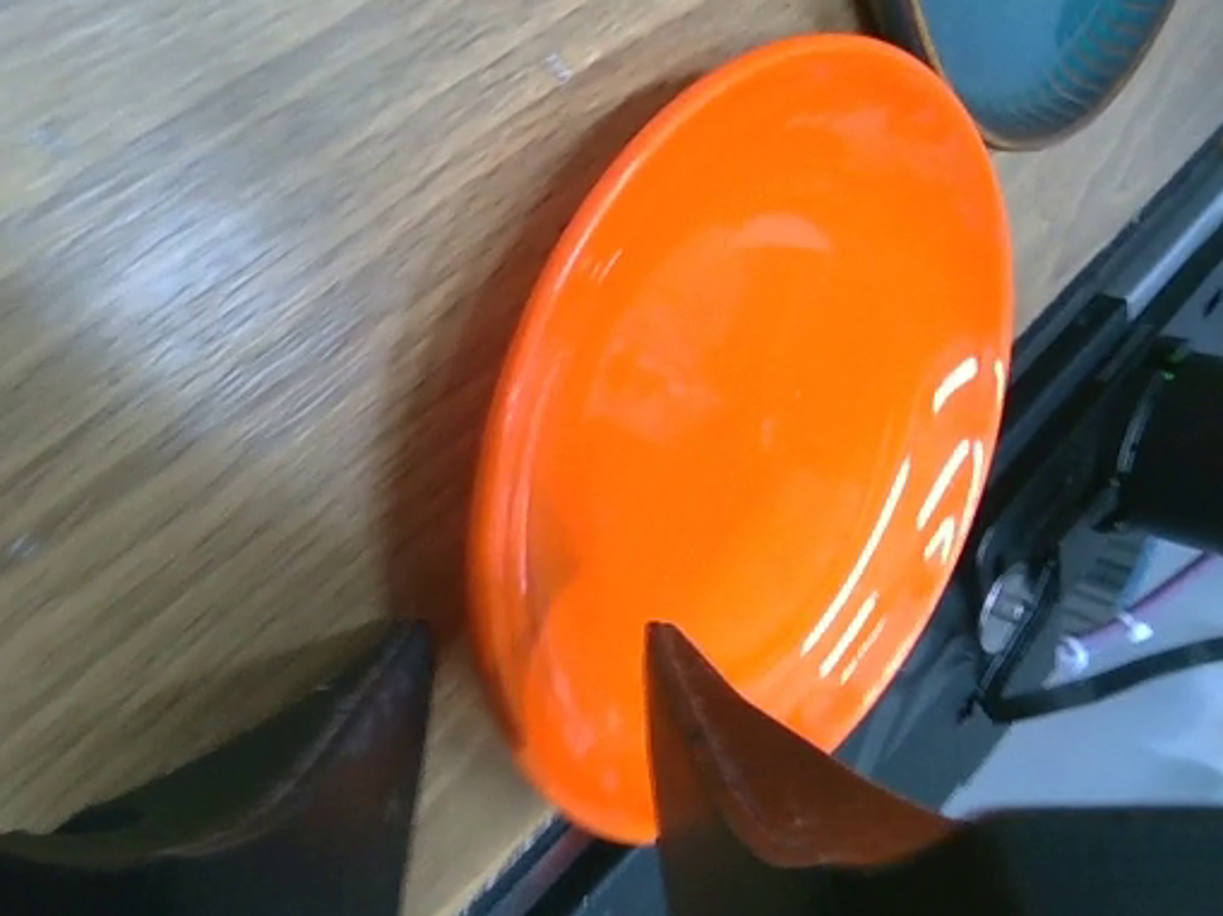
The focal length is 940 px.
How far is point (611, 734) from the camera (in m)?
0.17
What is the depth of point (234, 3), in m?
0.11
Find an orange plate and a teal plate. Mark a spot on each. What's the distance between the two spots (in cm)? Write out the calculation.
Orange plate: pixel (762, 397), depth ≈ 18.5 cm
Teal plate: pixel (1027, 25), depth ≈ 20.1 cm
Gap across the image ≈ 10.3 cm
Depth gap = 20.1 − 18.5 = 1.6 cm
Straight-line distance = √(gap across the image² + depth gap²) = √(10.3² + 1.6²) = 10.4 cm
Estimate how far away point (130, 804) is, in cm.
8.0
